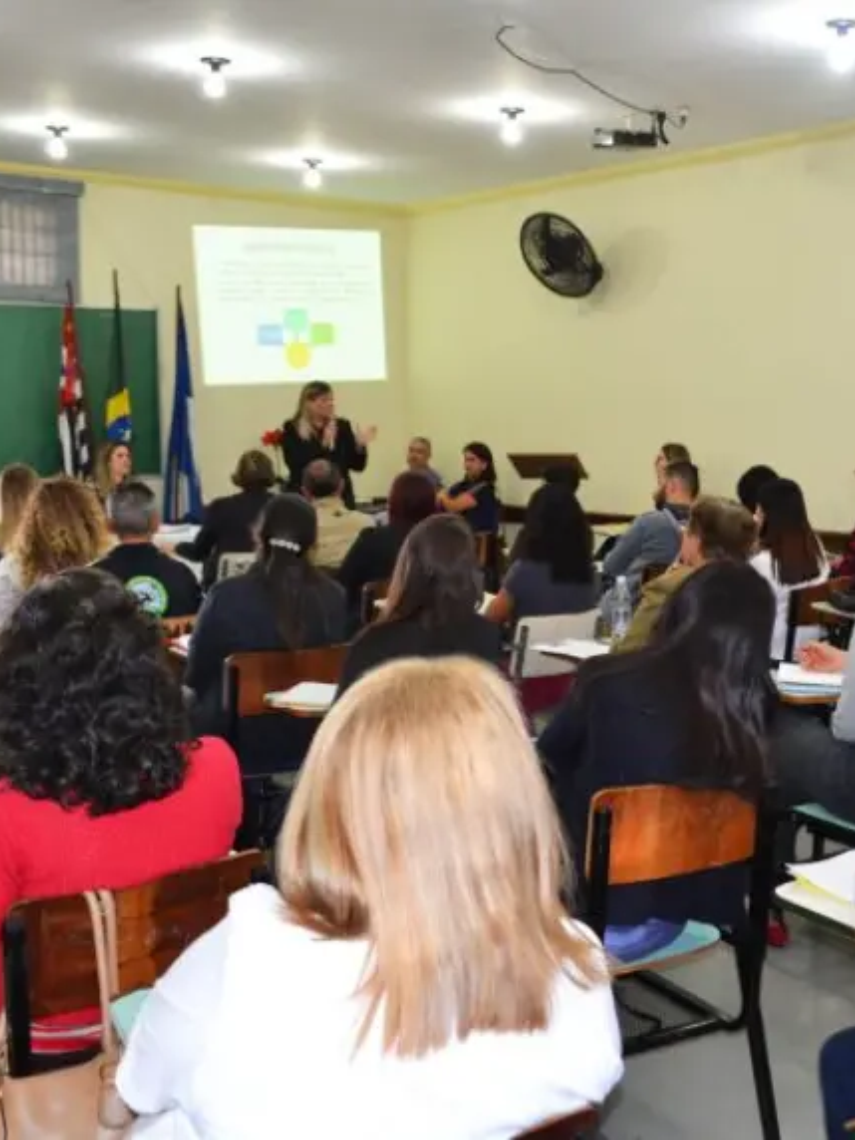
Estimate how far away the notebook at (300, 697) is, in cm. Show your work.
Edges: (264, 697), (335, 697)
Actual size ~ 18.8 cm
Size in pixels = 335 - 264 = 71 px
Focal length ~ 1370 px
Depth = focal length * actual size / size in pixels = 1370 * 18.8 / 71 = 362.8 cm
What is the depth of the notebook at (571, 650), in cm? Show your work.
Edges: (532, 648), (610, 648)
Actual size ~ 24.7 cm
Size in pixels = 610 - 532 = 78 px
Depth = focal length * actual size / size in pixels = 1370 * 24.7 / 78 = 433.8 cm
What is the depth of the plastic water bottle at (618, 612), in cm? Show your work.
Edges: (617, 576), (617, 646)
Actual size ~ 26.3 cm
Size in pixels = 646 - 576 = 70 px
Depth = focal length * actual size / size in pixels = 1370 * 26.3 / 70 = 514.7 cm
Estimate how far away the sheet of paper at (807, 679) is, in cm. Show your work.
Edges: (772, 674), (841, 684)
Actual size ~ 19.8 cm
Size in pixels = sqrt((841 - 772)**2 + (684 - 674)**2) = 70 px
Depth = focal length * actual size / size in pixels = 1370 * 19.8 / 70 = 387.5 cm
